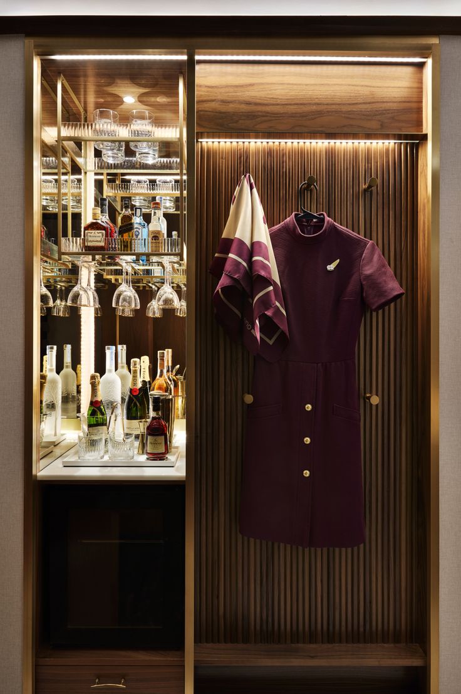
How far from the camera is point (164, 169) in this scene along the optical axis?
1.82 meters

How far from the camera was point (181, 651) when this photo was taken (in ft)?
5.53

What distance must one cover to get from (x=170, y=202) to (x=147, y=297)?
423 mm

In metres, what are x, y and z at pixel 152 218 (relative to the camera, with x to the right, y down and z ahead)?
(-0.31, -0.50, 1.78)

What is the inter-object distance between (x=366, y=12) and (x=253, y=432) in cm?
173

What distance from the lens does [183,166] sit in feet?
6.01

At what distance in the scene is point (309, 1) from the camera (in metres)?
1.74

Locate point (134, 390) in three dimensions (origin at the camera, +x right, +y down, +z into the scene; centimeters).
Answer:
(-40, 18, 190)

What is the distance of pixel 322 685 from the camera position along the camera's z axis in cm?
179

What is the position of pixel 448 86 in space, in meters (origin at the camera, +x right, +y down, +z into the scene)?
(0.82, -0.98, 1.70)

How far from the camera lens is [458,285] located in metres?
1.71

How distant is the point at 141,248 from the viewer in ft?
5.65

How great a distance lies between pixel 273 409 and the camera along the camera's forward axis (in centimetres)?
174

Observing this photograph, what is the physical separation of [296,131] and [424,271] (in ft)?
2.42

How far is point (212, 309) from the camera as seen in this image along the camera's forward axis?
1.83m

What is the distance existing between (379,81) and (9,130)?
1419 mm

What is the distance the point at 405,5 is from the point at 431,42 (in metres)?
0.24

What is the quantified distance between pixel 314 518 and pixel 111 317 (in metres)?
1.19
